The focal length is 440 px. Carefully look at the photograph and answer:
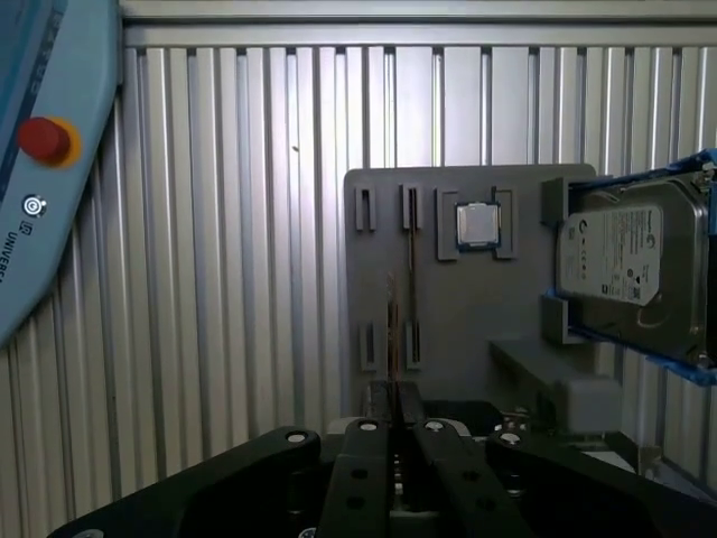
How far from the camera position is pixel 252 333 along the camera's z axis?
36.7 cm

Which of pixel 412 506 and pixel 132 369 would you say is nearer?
pixel 412 506

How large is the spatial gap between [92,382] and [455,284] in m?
0.31

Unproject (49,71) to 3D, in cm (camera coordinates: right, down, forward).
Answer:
(-22.3, -14.6, 31.5)

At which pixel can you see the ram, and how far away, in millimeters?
(391, 325), 357 millimeters

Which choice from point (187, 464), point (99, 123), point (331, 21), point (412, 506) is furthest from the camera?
point (187, 464)

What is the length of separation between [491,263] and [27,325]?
384mm

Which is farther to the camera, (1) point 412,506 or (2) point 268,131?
(2) point 268,131

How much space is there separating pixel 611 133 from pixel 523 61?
0.306 feet

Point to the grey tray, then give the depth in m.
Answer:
(449, 304), 0.358 m

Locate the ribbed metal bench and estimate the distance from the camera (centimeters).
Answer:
[224, 224], 36.0 centimeters

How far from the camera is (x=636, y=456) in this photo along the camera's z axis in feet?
0.82

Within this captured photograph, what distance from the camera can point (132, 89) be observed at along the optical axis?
0.35 metres

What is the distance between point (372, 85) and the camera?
1.159ft

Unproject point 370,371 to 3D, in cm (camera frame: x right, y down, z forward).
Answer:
(0.9, 7.9, 36.2)

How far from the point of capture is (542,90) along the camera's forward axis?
13.97 inches

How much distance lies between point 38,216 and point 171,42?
0.551 ft

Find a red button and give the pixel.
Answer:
[44, 138]

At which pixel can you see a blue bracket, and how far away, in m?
(682, 370), 0.227 m

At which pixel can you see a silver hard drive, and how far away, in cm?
[626,262], 26.4 cm

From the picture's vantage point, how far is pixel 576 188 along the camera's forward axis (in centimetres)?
32.1

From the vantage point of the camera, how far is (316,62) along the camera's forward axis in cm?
35.1

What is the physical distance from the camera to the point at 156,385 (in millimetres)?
371
